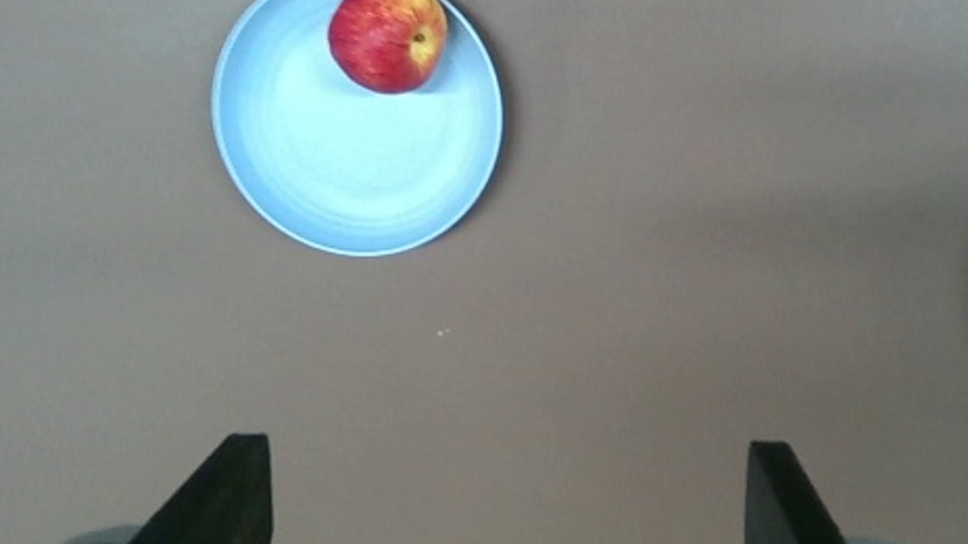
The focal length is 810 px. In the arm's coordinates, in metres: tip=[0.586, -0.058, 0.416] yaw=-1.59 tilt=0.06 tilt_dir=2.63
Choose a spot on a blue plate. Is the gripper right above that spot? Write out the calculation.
Blue plate: pixel (357, 171)
Going straight down, the gripper lands at: (565, 183)
Error right in the picture ≈ -0.148 m
Error up in the picture ≈ 0.011 m
Picture right, in the arm's axes = (cos(yaw), sin(yaw)) = (cos(-1.59), sin(-1.59)) = (-0.019, -1.000)
Picture up, in the arm's axes = (-sin(yaw), cos(yaw)) = (1.000, -0.019)
Move = error right * picture right + error up * picture up = -0.148 * (-0.019, -1.000) + 0.011 * (1.000, -0.019) = (0.014, 0.148) m
New position = tip + move = (0.586, -0.058) + (0.014, 0.148) = (0.600, 0.090) m
Distance to move = sqrt(0.014^2 + 0.148^2) = 0.149 m
Lined up (within 0.02 m)? 0.149 >= 0.02, so no
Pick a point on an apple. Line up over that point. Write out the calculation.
Apple: pixel (391, 26)
Going straight down, the gripper lands at: (565, 183)
Error right in the picture ≈ -0.103 m
Error up in the picture ≈ 0.110 m
Picture right, in the arm's axes = (cos(yaw), sin(yaw)) = (cos(-1.59), sin(-1.59)) = (-0.019, -1.000)
Picture up, in the arm's axes = (-sin(yaw), cos(yaw)) = (1.000, -0.019)
Move = error right * picture right + error up * picture up = -0.103 * (-0.019, -1.000) + 0.110 * (1.000, -0.019) = (0.112, 0.101) m
New position = tip + move = (0.586, -0.058) + (0.112, 0.101) = (0.698, 0.043) m
Distance to move = sqrt(0.112^2 + 0.101^2) = 0.151 m
Already lined up (within 0.02 m)? 0.151 >= 0.02, so no
